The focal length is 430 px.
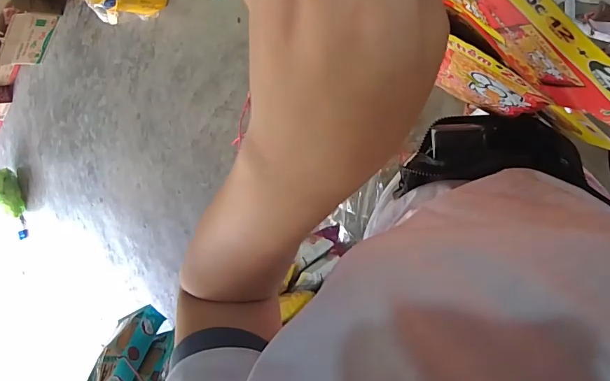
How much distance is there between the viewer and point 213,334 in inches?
10.62

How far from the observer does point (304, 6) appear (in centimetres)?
10.9

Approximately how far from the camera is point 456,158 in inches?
14.56

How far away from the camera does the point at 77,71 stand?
2.183 meters

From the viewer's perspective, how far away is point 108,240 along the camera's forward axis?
7.842ft
